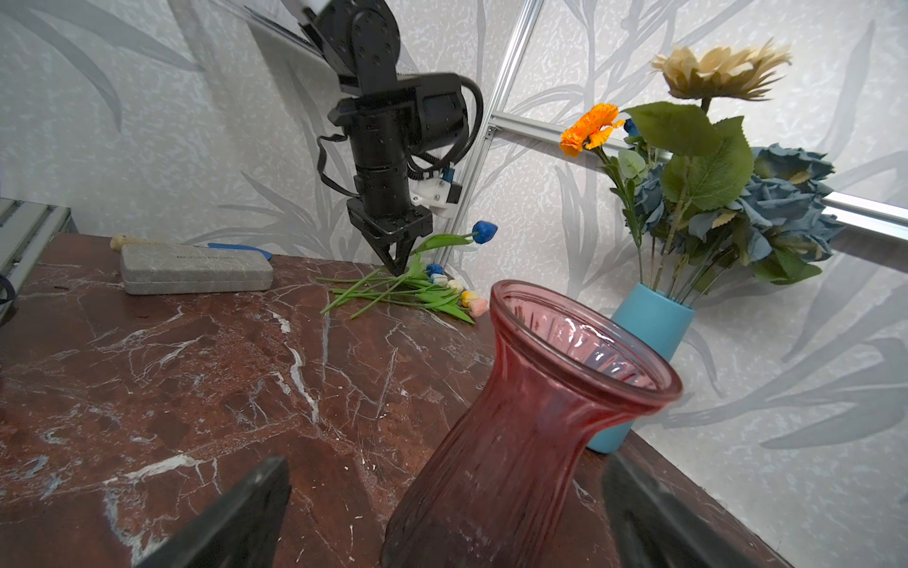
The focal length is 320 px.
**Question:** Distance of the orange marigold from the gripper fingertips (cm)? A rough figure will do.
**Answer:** 44 centimetres.

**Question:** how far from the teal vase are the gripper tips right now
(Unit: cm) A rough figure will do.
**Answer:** 39 centimetres.

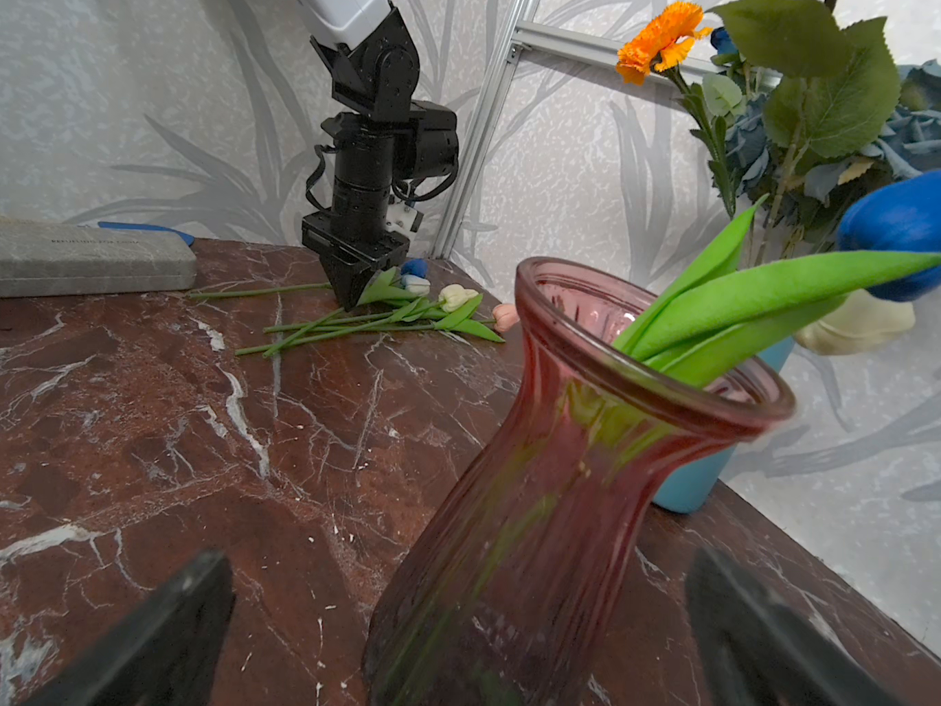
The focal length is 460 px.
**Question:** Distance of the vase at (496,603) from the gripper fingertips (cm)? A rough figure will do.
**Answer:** 10 centimetres.

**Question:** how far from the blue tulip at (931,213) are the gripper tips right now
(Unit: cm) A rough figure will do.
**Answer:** 17 centimetres.

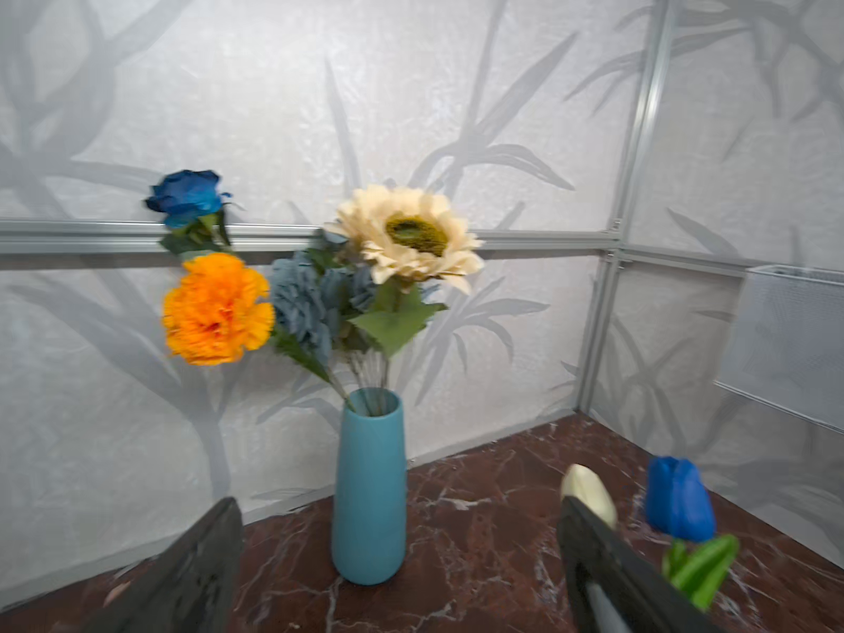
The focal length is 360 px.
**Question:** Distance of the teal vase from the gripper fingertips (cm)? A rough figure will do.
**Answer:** 35 centimetres.

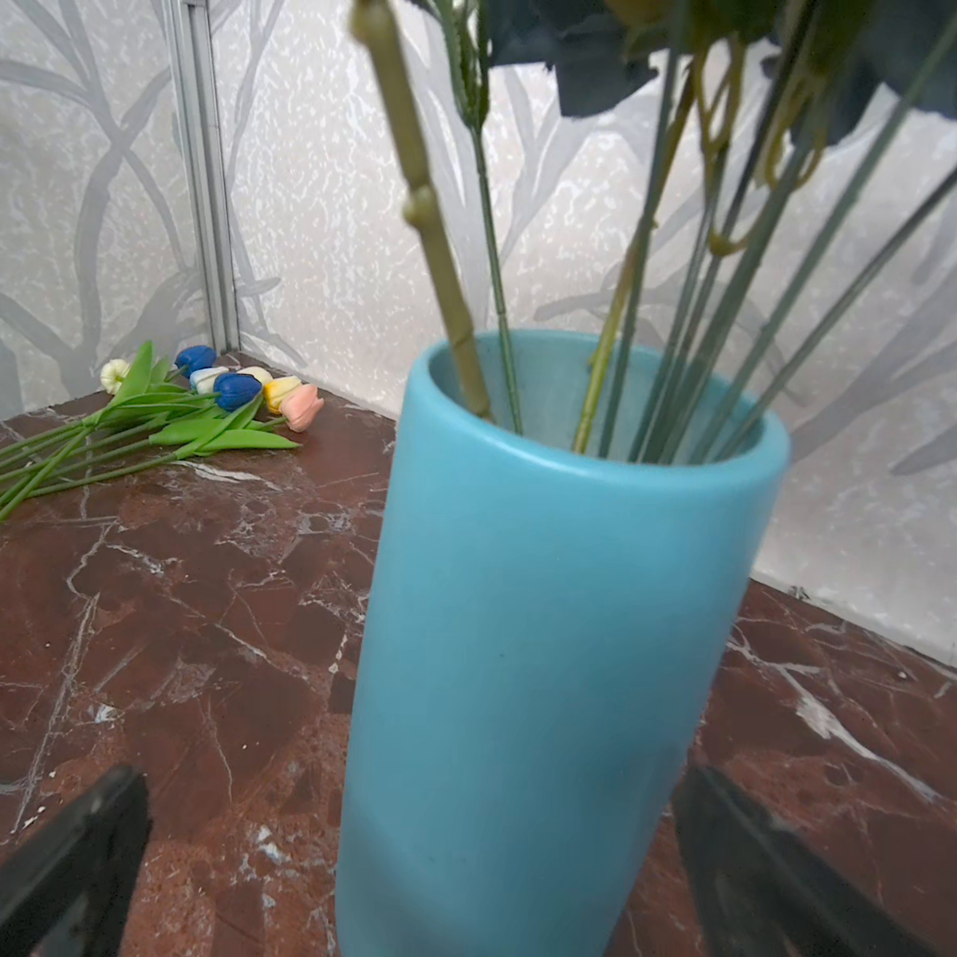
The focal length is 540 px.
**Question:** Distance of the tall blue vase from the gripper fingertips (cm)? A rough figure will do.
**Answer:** 5 centimetres.

